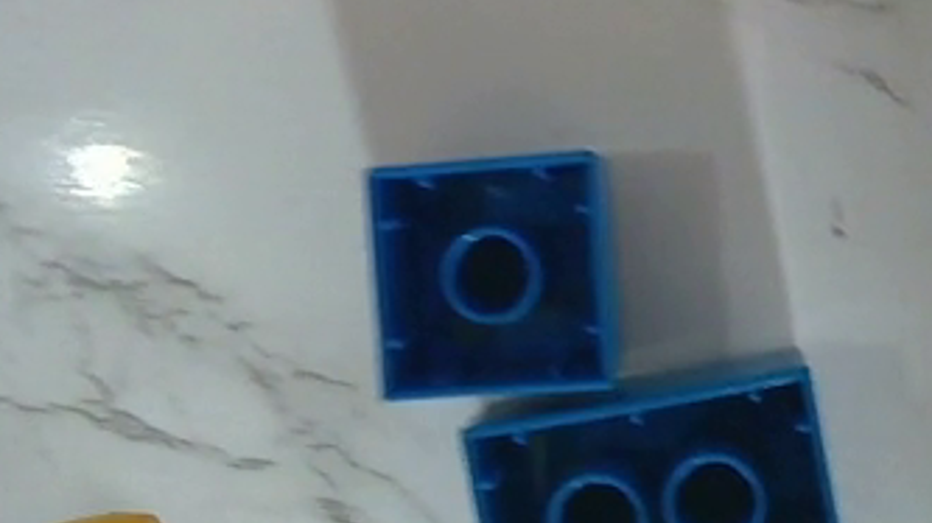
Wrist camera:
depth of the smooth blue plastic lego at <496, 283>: 0.152 m
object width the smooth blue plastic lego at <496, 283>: 0.032 m
